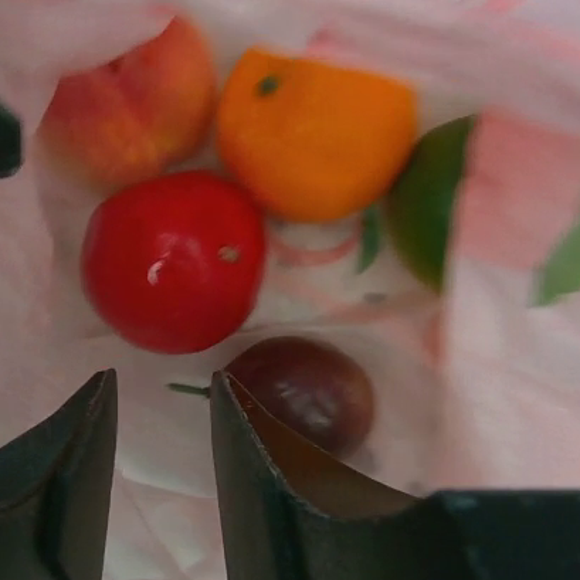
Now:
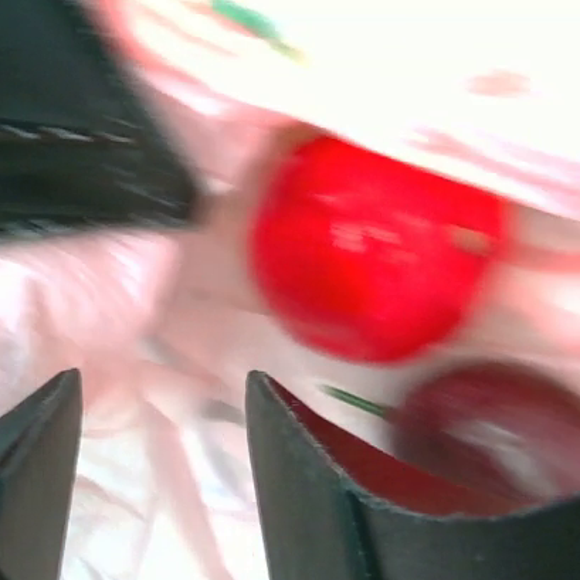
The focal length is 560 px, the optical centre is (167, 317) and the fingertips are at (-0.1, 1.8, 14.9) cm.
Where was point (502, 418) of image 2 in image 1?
[287, 378]
